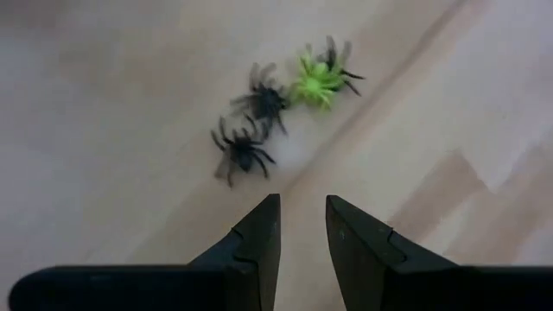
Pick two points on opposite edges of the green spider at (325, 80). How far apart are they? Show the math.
Physical size ≈ 2.2 cm
Edges: (300, 74), (342, 84)
Apparent size = √((342 − 300)² + (84 − 74)²) = 43 px
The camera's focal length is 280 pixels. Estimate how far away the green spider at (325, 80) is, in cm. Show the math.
Distance from the camera = focal length × physical size ÷ apparent size = 280 × 2.2 ÷ 43 = 14.3 cm
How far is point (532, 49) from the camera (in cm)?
17.7
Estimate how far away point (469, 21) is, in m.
0.164
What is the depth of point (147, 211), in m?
0.123
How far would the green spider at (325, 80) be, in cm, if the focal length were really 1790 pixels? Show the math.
Distance from the camera = focal length × physical size ÷ apparent size = 1790 × 2.2 ÷ 43 = 91.6 cm
